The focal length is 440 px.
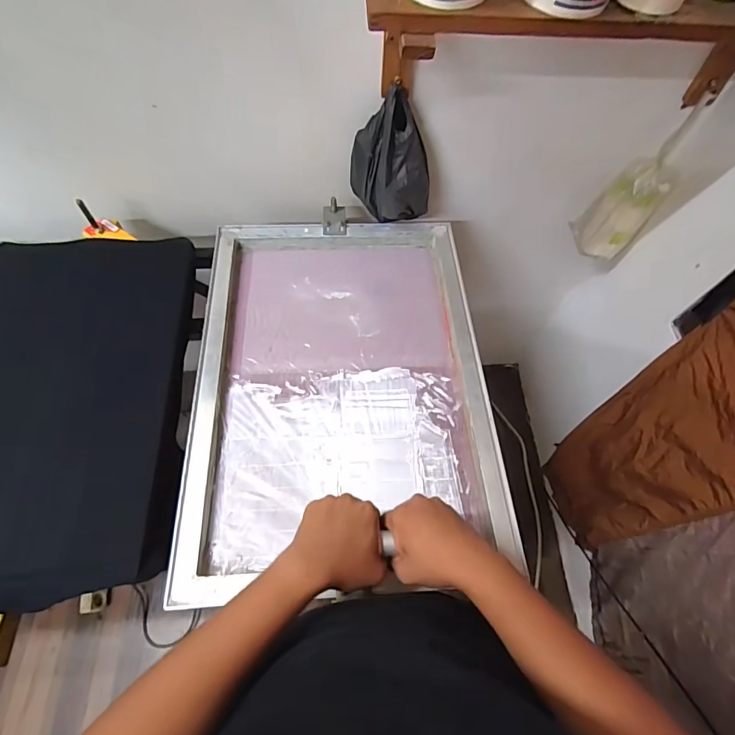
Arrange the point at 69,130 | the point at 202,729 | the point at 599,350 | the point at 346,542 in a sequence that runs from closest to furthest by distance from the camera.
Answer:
the point at 202,729 → the point at 346,542 → the point at 69,130 → the point at 599,350

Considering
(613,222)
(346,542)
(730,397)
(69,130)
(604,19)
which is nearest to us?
(346,542)

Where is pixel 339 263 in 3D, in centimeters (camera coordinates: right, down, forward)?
(-5.4, -20.3, 84.7)

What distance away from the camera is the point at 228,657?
364 millimetres

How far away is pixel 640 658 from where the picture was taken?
97.0 centimetres

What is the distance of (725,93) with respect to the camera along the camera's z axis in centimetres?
77.2

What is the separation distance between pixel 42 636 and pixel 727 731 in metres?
1.61

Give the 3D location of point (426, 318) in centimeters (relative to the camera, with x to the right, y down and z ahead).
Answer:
(10.7, -8.9, 79.7)

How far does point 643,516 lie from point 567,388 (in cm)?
44.0

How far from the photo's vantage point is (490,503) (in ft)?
2.03

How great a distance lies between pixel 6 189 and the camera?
0.96 m

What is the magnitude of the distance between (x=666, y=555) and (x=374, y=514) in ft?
2.40

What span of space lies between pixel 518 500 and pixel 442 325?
0.74m

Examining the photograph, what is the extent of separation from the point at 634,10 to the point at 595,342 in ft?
2.65

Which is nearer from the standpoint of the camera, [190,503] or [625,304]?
[190,503]

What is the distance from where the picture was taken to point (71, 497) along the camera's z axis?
2.041ft

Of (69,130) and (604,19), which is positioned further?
(69,130)

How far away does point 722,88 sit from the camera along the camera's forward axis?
74.7 centimetres

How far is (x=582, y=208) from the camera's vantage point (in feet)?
3.37

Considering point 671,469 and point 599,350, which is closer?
point 671,469

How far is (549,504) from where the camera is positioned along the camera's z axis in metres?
1.46

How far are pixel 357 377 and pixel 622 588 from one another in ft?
2.88

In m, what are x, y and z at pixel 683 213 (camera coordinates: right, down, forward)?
(0.632, -0.307, 0.870)
